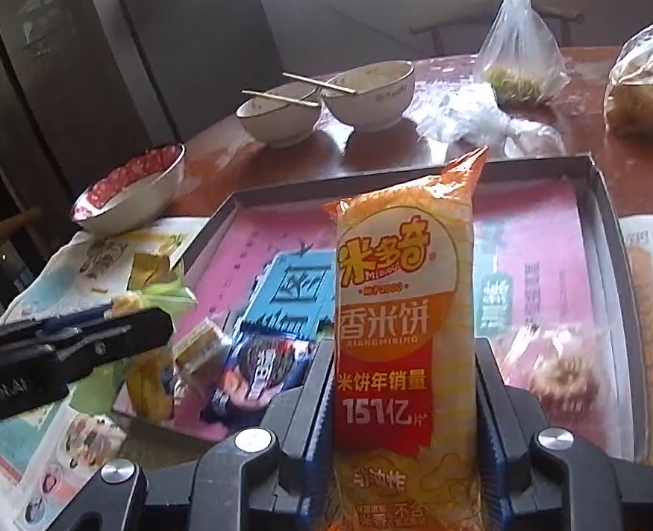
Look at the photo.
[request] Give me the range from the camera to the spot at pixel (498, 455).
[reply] 7.4 centimetres
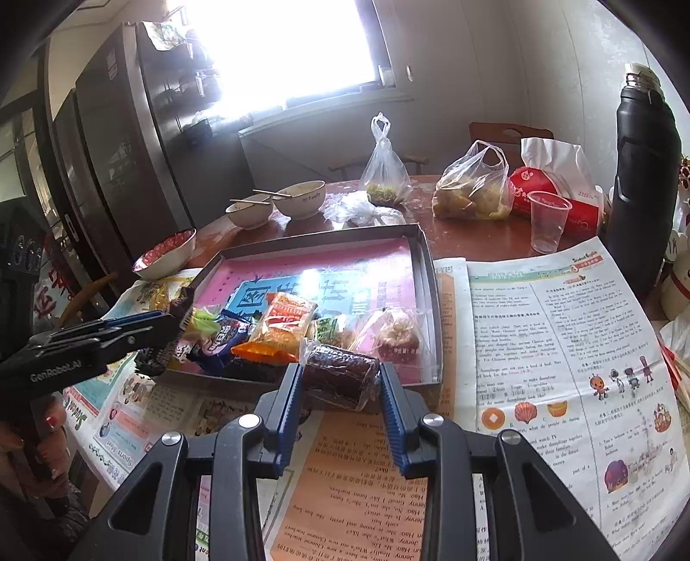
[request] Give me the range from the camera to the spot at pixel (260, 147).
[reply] 121.1 centimetres
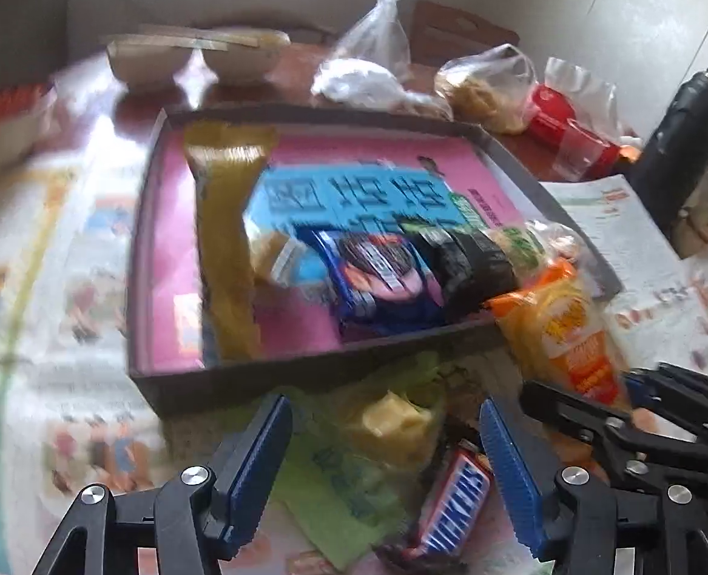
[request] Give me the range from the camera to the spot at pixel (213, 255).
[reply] 13.2 centimetres
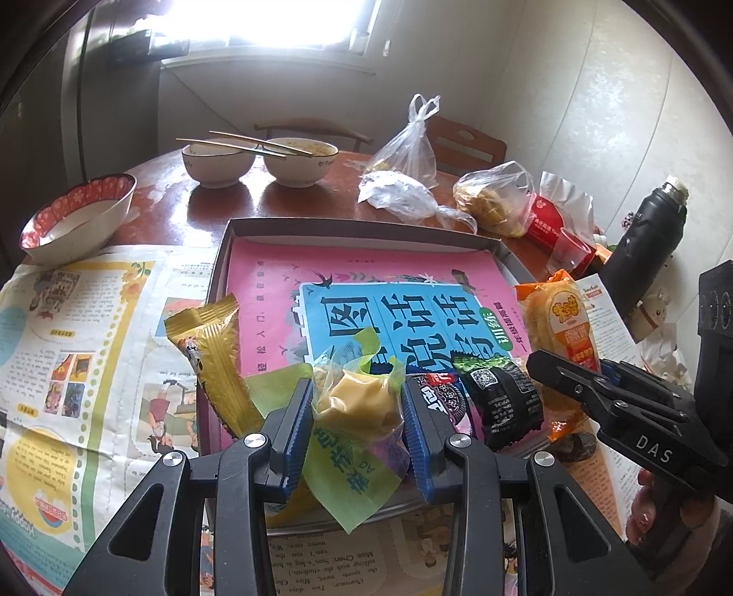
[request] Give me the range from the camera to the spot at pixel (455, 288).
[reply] 26.8 centimetres
